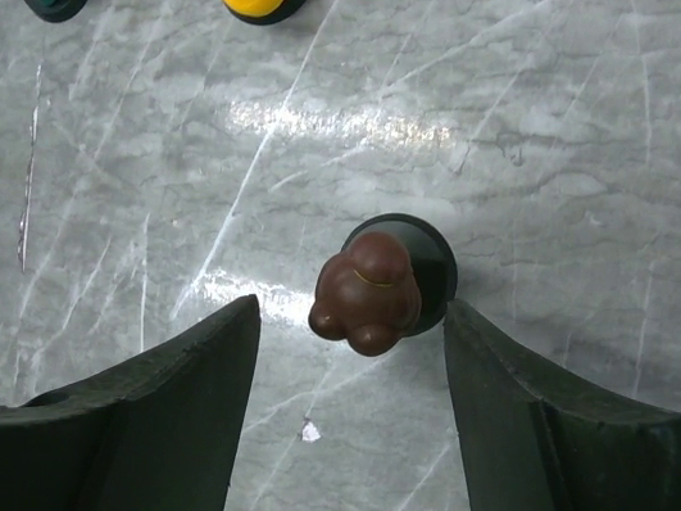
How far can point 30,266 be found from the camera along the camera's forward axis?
10.47 inches

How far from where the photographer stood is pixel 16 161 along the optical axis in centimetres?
26.5

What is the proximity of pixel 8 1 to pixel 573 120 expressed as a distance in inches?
10.91

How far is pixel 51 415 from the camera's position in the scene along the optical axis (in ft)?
0.211

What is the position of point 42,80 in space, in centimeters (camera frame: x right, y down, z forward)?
(-14.8, -8.7, 25.5)

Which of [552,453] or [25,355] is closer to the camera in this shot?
[552,453]

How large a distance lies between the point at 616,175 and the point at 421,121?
2.75 inches

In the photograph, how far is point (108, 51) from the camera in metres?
0.238

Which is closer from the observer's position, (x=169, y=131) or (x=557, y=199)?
(x=557, y=199)

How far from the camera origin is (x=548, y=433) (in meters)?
0.061

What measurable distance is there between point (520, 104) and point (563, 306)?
0.236 feet

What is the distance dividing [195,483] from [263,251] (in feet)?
0.409

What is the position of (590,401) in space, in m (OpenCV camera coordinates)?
(0.037, 0.022, 0.073)

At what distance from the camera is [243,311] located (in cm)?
13.2

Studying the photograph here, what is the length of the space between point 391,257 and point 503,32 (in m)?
0.099

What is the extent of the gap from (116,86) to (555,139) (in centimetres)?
19.5

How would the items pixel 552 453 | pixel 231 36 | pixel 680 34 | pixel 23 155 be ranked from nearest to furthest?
1. pixel 552 453
2. pixel 680 34
3. pixel 231 36
4. pixel 23 155

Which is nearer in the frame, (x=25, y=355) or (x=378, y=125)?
(x=378, y=125)

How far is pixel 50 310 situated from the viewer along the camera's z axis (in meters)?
0.262

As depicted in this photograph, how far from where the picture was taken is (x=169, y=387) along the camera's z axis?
86mm

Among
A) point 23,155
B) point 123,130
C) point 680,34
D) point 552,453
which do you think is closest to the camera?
point 552,453

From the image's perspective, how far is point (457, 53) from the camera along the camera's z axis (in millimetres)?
179

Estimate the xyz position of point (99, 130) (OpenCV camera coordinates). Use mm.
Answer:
(-114, -59, 243)
